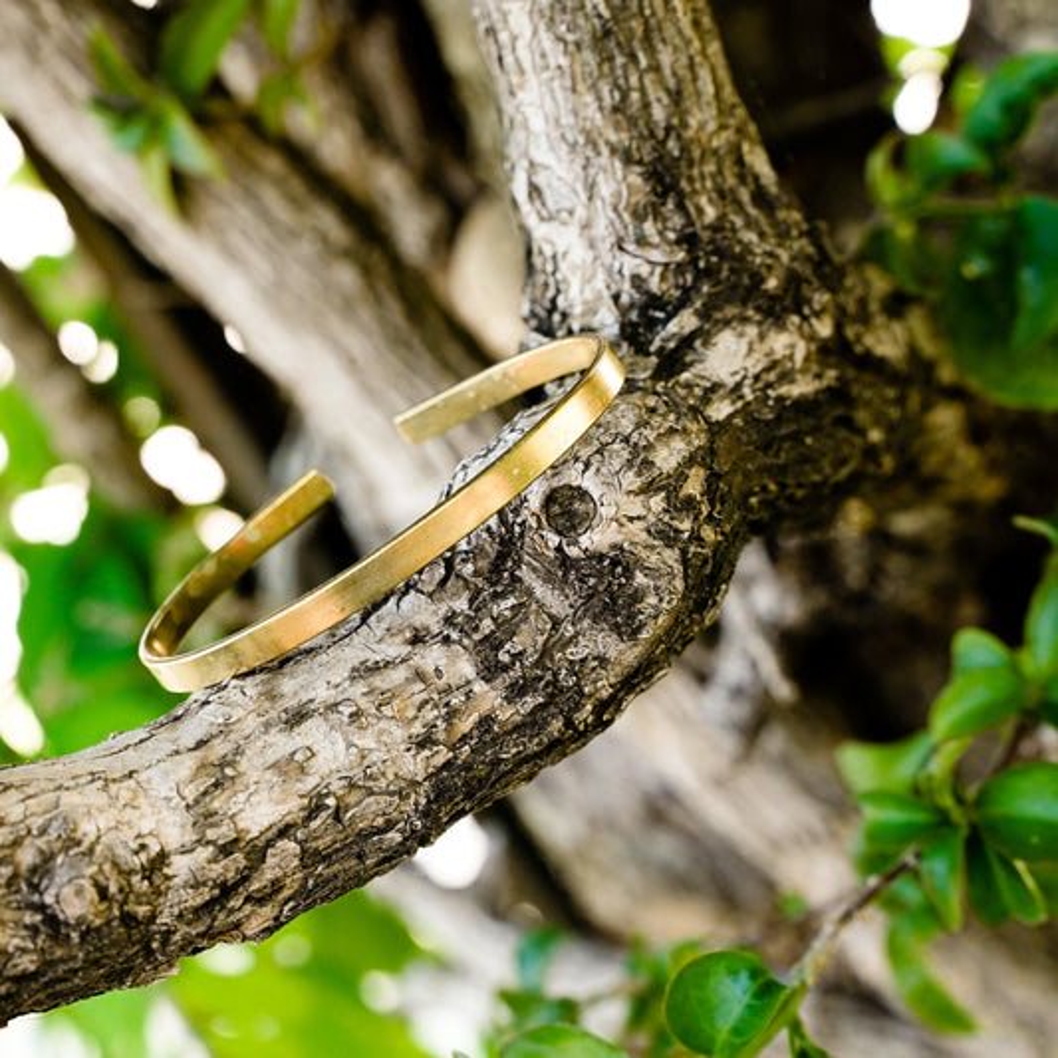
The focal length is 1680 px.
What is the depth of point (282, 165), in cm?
29.2
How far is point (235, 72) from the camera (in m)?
0.291
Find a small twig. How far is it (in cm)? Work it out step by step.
Pixel: (846, 918)
Edges: (793, 981), (914, 848)
Apparent span = √((914 − 793)² + (981 − 848)²) = 180 px
Actual span ≈ 2.3 cm
Distance = focal length × actual span ÷ apparent span = 1680 × 2.3 ÷ 180 = 21.5 cm
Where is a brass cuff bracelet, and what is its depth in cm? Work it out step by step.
Pixel: (405, 542)
Edges: (155, 673), (616, 356)
Apparent span = √((616 − 155)² + (673 − 356)²) = 559 px
Actual span ≈ 6.3 cm
Distance = focal length × actual span ÷ apparent span = 1680 × 6.3 ÷ 559 = 18.9 cm
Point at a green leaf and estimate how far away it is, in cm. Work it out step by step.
Pixel: (922, 977)
Edges: (894, 920), (949, 1031)
Apparent span = √((949 − 894)² + (1031 − 920)²) = 124 px
Actual span ≈ 1.9 cm
Distance = focal length × actual span ÷ apparent span = 1680 × 1.9 ÷ 124 = 25.7 cm
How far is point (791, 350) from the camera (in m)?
0.210
